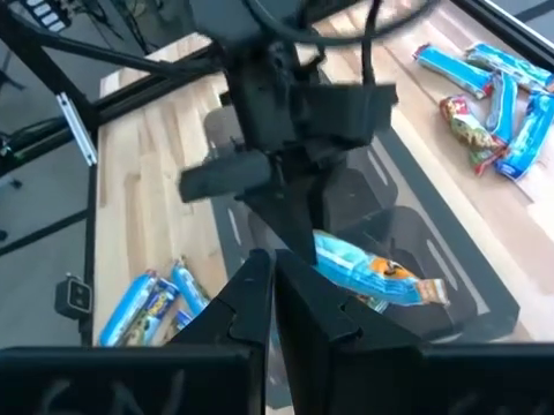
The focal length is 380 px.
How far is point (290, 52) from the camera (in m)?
0.268
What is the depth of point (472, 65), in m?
0.552
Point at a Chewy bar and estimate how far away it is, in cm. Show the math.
Position in the image: (471, 78)
Edges: (420, 47), (490, 89)
Span in the image = √((490 − 420)² + (89 − 47)²) = 82 px
Real span ≈ 12.5 cm
Distance from the camera = focal length × real span / span in the image = 380 × 12.5 / 82 = 57.9 cm
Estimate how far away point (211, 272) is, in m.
0.529
